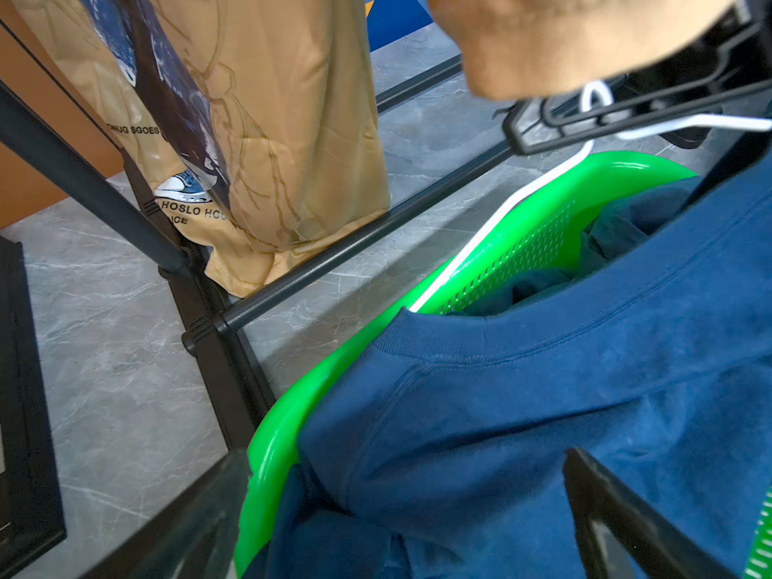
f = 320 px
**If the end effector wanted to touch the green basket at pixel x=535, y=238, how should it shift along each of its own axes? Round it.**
Right: 0.10 metres, up: 0.00 metres, forward: 0.18 metres.

